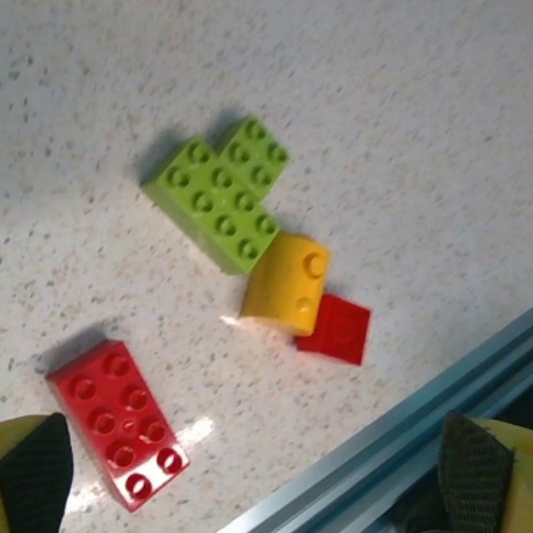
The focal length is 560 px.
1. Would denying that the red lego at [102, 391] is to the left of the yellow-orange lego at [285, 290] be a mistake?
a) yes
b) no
a
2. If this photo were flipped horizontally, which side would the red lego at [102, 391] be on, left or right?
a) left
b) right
b
